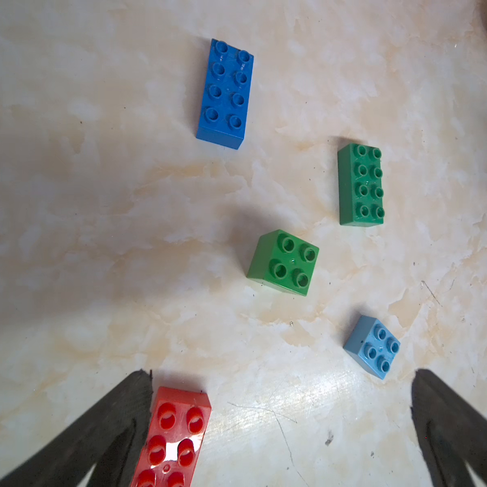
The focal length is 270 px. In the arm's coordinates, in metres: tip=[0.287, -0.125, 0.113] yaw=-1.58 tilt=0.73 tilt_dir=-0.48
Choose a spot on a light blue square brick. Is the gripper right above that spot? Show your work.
Light blue square brick: at (371, 345)
Where the gripper would land: (222, 338)
Offset right in the image: about 0.109 m
Offset up in the image: about -0.009 m
Image right, in the arm's axes = (cos(yaw), sin(yaw)) = (cos(-1.58), sin(-1.58)) = (-0.009, -1.000)
Image up, in the arm's axes = (-sin(yaw), cos(yaw)) = (1.000, -0.009)
Move = offset right * image right + offset up * image up = 0.109 * (-0.009, -1.000) + (-0.009) * (1.000, -0.009) = (-0.010, -0.109) m
Goal = tip + move = (0.287, -0.125) + (-0.010, -0.109) = (0.277, -0.234) m
Length of the move = sqrt((-0.010)^2 + (-0.109)^2) = 0.109 m
Lined up (within 0.02 m)? 0.109 >= 0.02, so no
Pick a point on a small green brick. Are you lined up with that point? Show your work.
Small green brick: at (284, 256)
Where the gripper would land: (222, 338)
Offset right in the image: about 0.030 m
Offset up in the image: about 0.050 m
Image right, in the arm's axes = (cos(yaw), sin(yaw)) = (cos(-1.58), sin(-1.58)) = (-0.009, -1.000)
Image up, in the arm's axes = (-sin(yaw), cos(yaw)) = (1.000, -0.009)
Move = offset right * image right + offset up * image up = 0.030 * (-0.009, -1.000) + 0.050 * (1.000, -0.009) = (0.050, -0.030) m
Goal = tip + move = (0.287, -0.125) + (0.050, -0.030) = (0.337, -0.155) m
Length of the move = sqrt(0.050^2 + (-0.030)^2) = 0.058 m
Lined up (within 0.02 m)? 0.058 >= 0.02, so no
